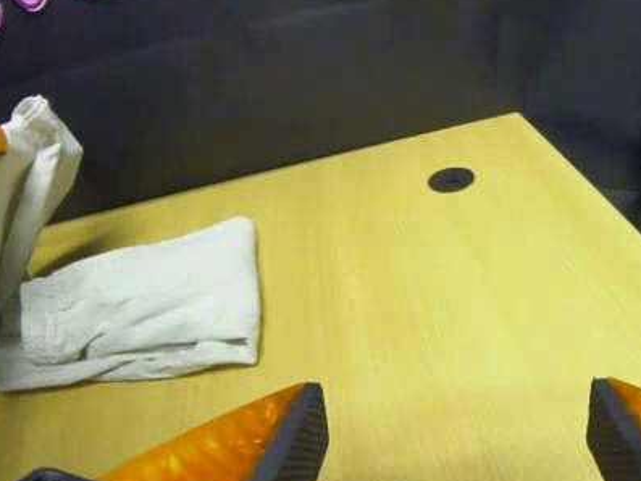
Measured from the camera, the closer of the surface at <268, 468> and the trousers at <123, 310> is the surface at <268, 468>.
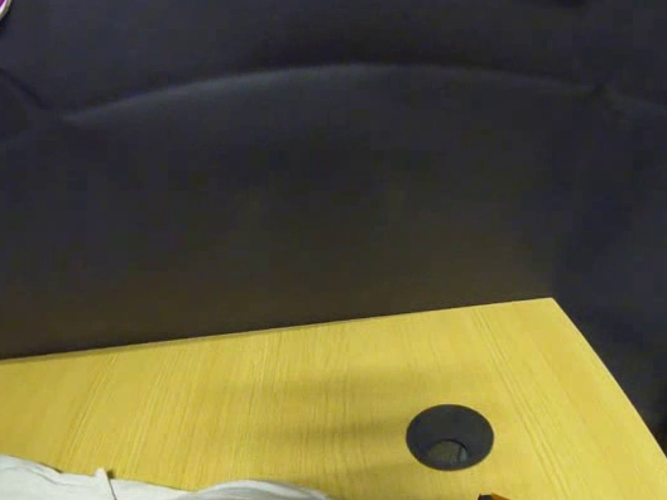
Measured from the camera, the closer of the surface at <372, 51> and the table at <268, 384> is the surface at <372, 51>.
